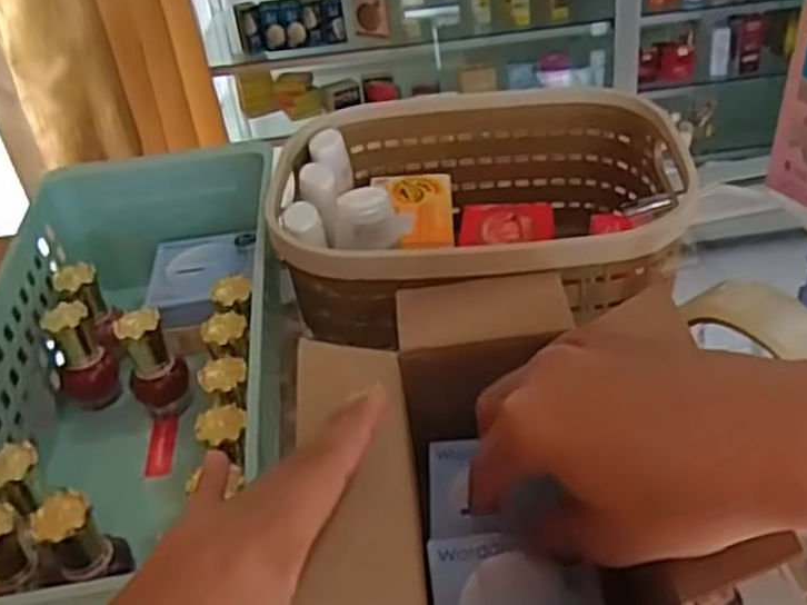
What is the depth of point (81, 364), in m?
0.420
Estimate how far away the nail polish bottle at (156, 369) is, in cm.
42.6
